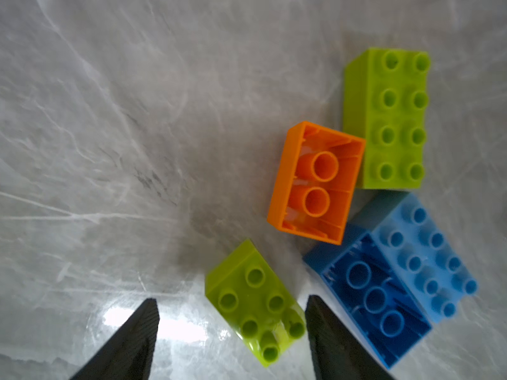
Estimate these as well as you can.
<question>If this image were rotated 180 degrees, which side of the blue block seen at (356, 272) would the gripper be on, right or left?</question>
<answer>Right</answer>
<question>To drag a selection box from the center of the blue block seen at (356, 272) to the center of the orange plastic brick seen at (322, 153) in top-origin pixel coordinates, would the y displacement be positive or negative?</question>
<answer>Negative</answer>
